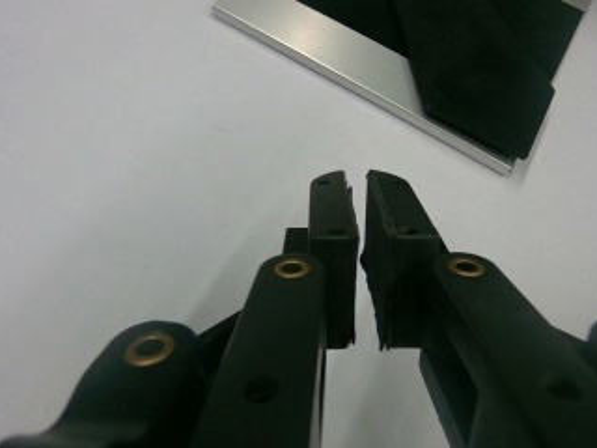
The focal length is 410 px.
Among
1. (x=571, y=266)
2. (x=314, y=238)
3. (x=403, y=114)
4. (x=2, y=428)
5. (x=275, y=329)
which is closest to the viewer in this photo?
(x=275, y=329)

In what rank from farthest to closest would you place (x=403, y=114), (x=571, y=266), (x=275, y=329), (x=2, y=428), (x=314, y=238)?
(x=403, y=114) → (x=571, y=266) → (x=2, y=428) → (x=314, y=238) → (x=275, y=329)

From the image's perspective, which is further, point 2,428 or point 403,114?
point 403,114

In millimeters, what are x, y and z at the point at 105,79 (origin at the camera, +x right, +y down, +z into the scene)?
(-82, -62, 179)

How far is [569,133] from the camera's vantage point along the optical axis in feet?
0.607

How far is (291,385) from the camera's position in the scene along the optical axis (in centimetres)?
5.2

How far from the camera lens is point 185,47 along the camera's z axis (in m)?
0.190

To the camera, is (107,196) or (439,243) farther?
(107,196)

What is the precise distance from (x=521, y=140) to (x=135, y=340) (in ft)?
0.579

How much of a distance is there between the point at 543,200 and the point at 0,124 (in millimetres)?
223

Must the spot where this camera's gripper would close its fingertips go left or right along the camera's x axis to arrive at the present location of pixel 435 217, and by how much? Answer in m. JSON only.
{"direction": "right", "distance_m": 0.042}

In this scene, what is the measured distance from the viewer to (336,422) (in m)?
0.125

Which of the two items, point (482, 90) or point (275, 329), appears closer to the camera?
point (275, 329)

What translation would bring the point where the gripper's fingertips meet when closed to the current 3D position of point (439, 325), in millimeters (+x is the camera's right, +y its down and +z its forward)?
(14, 24, -31)

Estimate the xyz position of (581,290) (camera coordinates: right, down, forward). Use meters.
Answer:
(0.111, 0.026, 0.149)

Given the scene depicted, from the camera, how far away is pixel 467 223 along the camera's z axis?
159 mm

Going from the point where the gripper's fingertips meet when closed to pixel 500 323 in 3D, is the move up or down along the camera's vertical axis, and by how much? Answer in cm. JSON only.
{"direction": "down", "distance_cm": 2.0}

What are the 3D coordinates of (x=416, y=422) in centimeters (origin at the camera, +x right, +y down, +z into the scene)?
(3.8, 6.3, 12.6)

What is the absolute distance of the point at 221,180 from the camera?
0.528 ft

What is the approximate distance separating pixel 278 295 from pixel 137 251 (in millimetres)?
93

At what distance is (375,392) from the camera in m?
0.129

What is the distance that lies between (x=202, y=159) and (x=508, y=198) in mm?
128

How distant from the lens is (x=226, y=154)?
0.166 m

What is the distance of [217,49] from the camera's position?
191mm

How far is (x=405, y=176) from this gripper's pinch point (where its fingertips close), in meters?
0.070

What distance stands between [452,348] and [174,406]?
0.046 m

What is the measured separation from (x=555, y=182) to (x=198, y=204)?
153 mm
